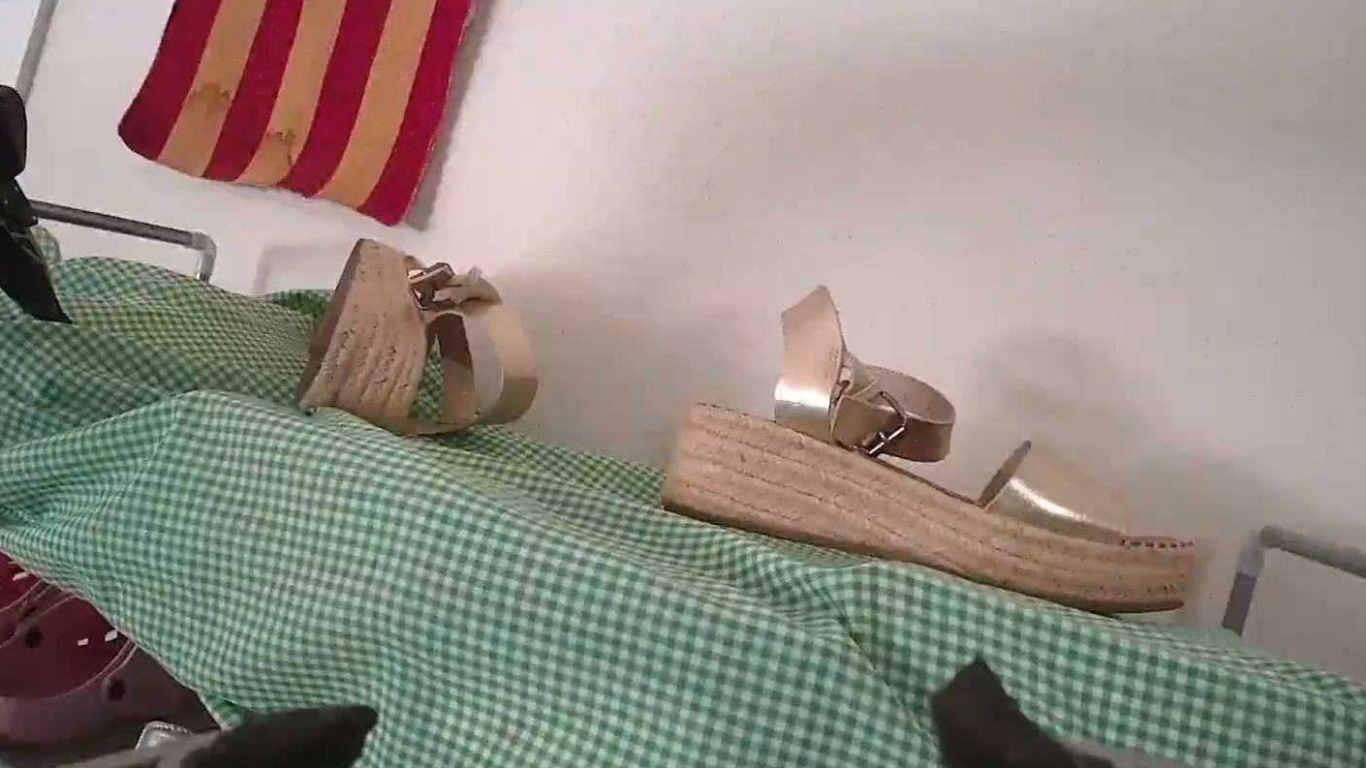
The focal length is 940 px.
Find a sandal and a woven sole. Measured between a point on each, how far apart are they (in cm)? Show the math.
Sandal: pixel (396, 307), depth: about 55.1 cm
Woven sole: pixel (750, 474), depth: about 43.1 cm
Difference across the image: about 21.8 cm
Depth difference = 55.1 - 43.1 = 12.0 cm
Straight-line distance = sqrt(difference across the image^2 + depth difference^2) = sqrt(21.8^2 + 12.0^2) = 24.9 cm
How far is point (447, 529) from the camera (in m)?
0.366
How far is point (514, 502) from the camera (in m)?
0.391
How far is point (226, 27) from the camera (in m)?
0.864
